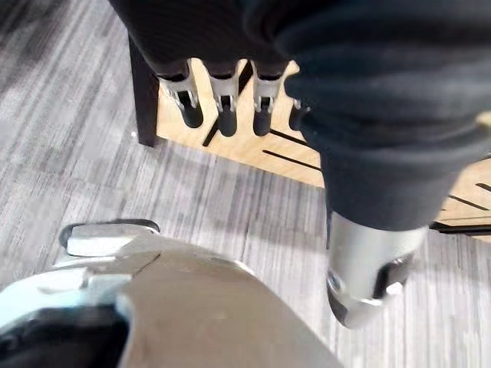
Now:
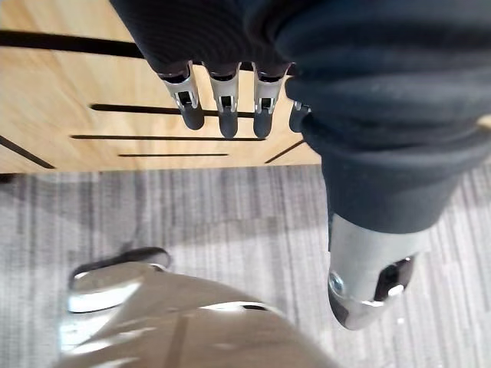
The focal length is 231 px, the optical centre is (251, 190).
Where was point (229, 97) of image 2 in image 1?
on the gripper
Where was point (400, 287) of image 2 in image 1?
on the gripper
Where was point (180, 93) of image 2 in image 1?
on the gripper
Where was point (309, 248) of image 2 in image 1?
hidden
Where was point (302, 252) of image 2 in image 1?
hidden
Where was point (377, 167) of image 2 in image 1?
on the gripper
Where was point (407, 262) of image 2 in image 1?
on the gripper
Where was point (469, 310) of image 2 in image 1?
out of view
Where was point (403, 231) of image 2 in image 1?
on the gripper
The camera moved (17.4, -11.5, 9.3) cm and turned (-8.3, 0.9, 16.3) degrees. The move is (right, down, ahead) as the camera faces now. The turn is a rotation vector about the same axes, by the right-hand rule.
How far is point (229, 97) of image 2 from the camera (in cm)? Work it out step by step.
In image 1: it moves with the camera, so can't triangulate
Depth by eye ~ 14.6 cm
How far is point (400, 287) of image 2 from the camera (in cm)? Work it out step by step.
In image 1: it moves with the camera, so can't triangulate
Depth by eye ~ 8.7 cm
